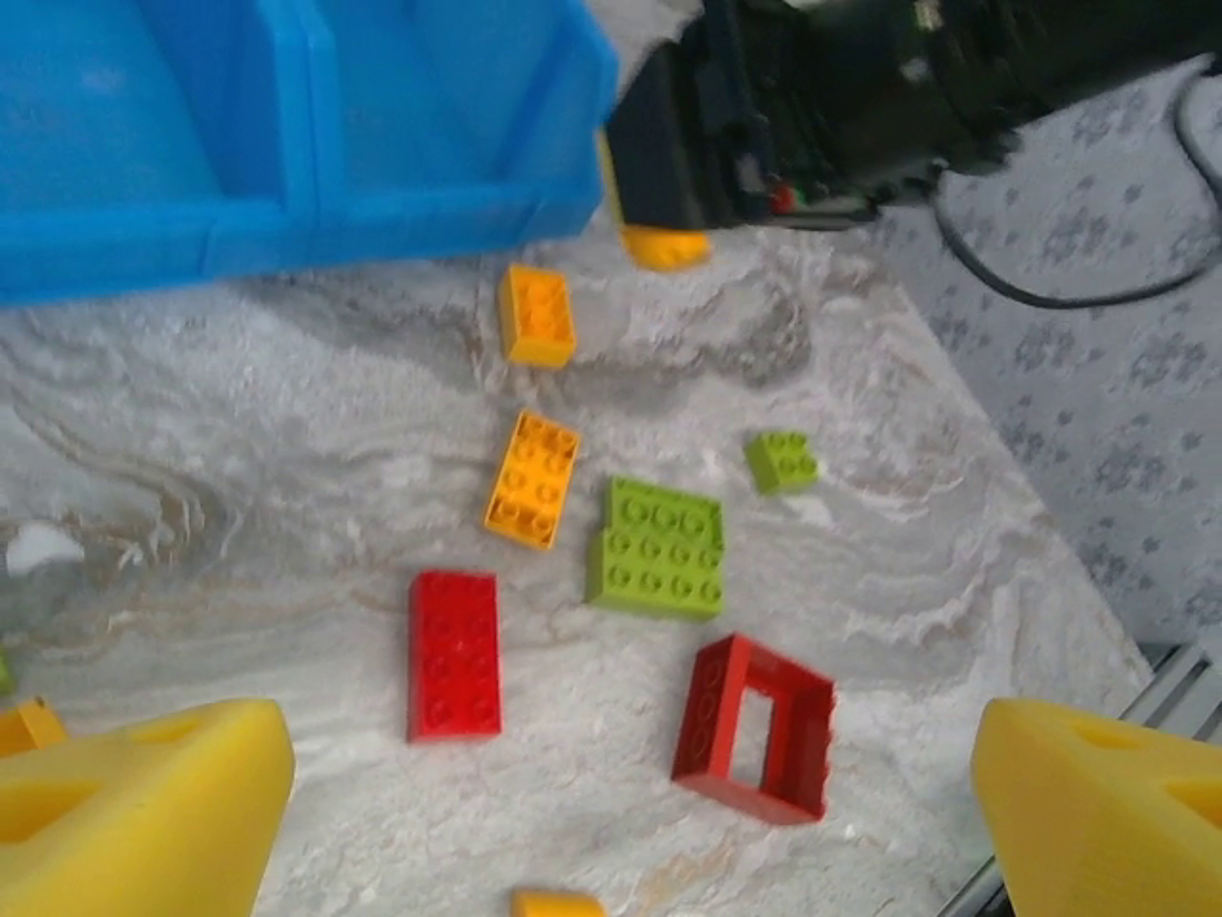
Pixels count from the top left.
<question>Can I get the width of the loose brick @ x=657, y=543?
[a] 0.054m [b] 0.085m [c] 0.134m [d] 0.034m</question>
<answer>d</answer>
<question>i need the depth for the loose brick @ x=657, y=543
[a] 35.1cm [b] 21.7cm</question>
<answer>a</answer>
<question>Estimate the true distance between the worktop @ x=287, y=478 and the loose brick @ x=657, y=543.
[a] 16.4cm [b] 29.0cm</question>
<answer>a</answer>
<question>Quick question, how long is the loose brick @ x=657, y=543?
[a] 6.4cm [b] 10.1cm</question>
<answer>a</answer>
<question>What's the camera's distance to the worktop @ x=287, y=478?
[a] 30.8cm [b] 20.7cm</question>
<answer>a</answer>
